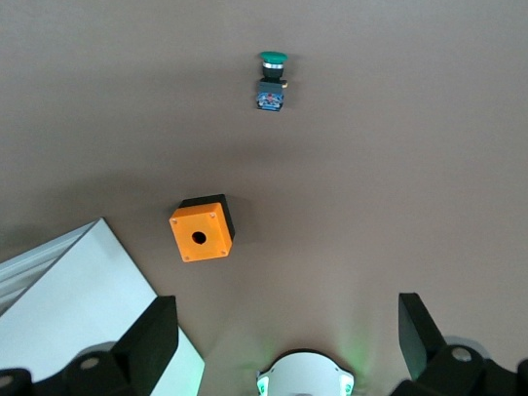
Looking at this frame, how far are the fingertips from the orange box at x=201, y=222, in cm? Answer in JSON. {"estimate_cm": 42.5}
